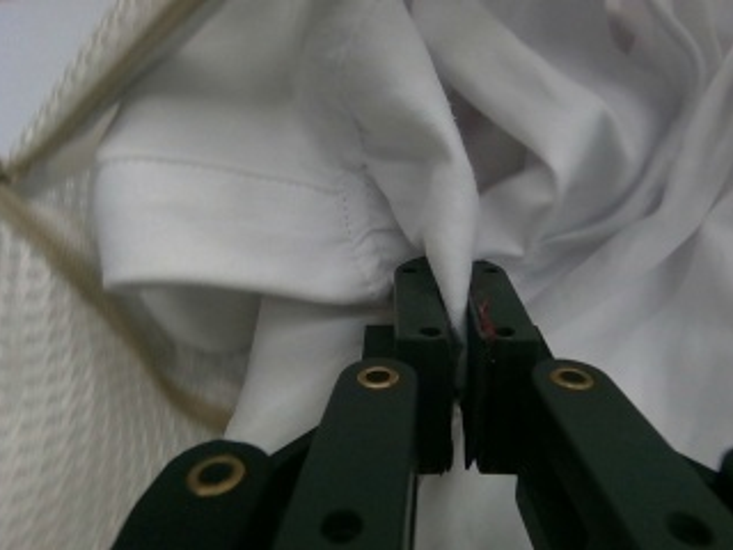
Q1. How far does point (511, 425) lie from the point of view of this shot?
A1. 3.0 inches

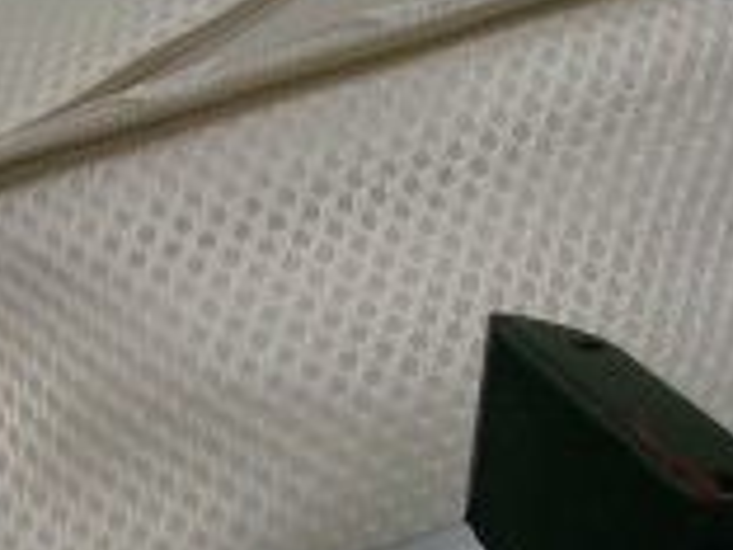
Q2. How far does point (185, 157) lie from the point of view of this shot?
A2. 6.0 inches

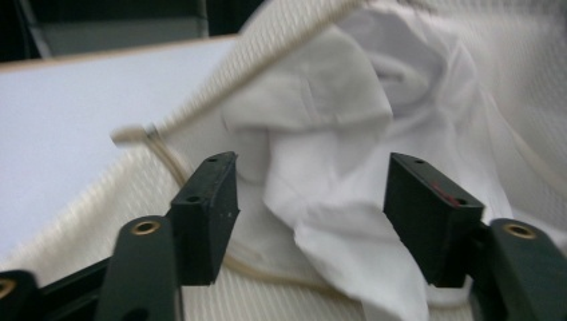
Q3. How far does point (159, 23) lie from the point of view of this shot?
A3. 58.5 inches

